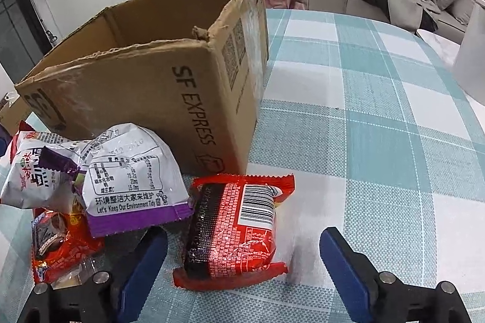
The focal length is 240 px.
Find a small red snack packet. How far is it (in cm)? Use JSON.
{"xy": [230, 248], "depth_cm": 10.8}
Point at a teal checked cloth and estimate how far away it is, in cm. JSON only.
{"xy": [383, 143], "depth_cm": 16.9}
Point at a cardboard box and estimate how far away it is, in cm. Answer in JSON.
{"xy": [173, 60], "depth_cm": 8.5}
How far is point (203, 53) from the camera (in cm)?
8.3
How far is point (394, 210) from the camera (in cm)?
13.7
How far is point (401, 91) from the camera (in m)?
0.20
